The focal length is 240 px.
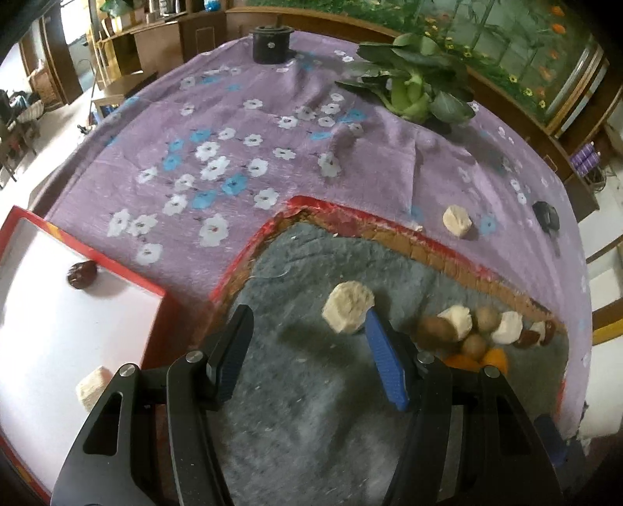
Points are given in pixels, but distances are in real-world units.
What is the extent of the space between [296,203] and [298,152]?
0.062 meters

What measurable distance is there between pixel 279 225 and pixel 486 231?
19.9cm

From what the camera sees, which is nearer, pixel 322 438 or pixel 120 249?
pixel 322 438

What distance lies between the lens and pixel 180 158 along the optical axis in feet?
0.601

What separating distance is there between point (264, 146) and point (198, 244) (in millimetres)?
105

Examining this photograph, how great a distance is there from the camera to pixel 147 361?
9.5cm

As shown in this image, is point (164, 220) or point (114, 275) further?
point (164, 220)

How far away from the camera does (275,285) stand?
0.461ft

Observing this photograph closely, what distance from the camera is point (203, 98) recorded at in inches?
8.88

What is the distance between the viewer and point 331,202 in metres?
0.170

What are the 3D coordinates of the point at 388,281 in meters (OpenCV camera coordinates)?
(0.053, 0.018, 0.151)

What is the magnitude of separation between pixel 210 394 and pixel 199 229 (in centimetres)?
12.3

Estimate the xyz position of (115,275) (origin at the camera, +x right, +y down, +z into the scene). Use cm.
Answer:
(-13.4, 1.5, 12.6)

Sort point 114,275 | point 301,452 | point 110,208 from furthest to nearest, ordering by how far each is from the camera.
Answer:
point 110,208
point 114,275
point 301,452

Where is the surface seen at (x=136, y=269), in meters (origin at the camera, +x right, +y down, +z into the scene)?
(-0.123, 0.011, 0.139)

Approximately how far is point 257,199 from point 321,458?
18.0cm

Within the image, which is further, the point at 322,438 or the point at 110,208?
the point at 110,208

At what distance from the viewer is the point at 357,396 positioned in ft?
0.394

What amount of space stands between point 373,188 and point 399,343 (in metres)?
0.142

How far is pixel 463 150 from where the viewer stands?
229mm

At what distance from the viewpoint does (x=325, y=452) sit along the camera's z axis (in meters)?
0.103

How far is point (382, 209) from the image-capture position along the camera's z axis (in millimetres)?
182

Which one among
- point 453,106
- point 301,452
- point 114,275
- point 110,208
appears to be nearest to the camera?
point 301,452
